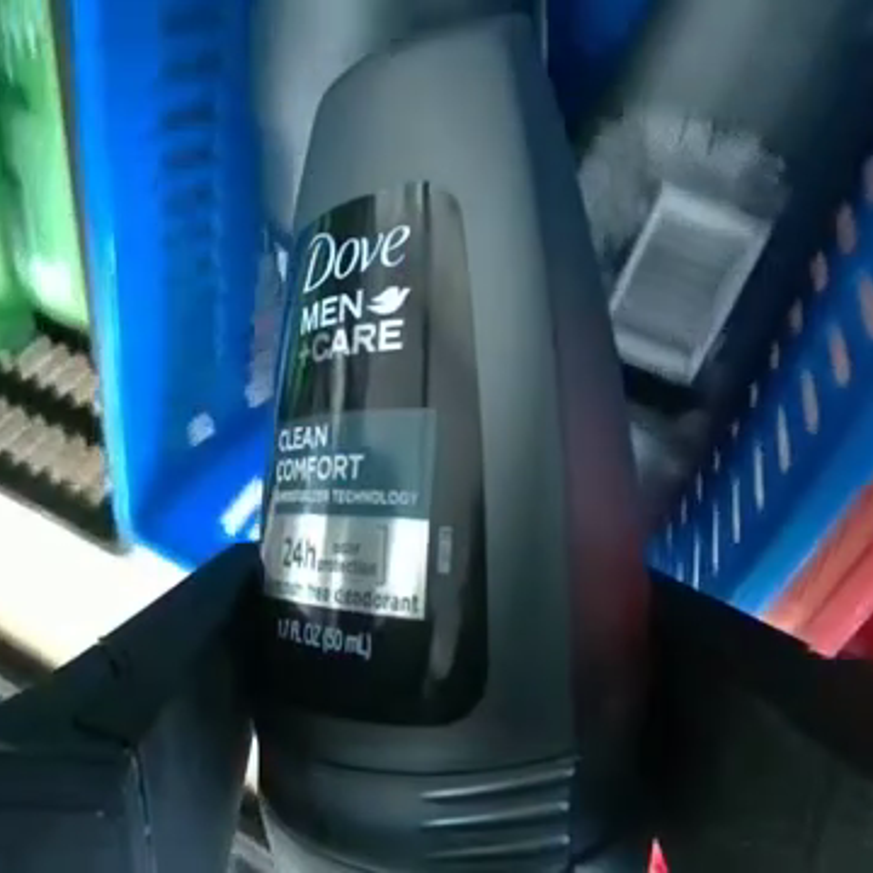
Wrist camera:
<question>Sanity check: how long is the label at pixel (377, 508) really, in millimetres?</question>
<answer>50</answer>
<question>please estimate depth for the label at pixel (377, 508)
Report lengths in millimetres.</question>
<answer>73</answer>
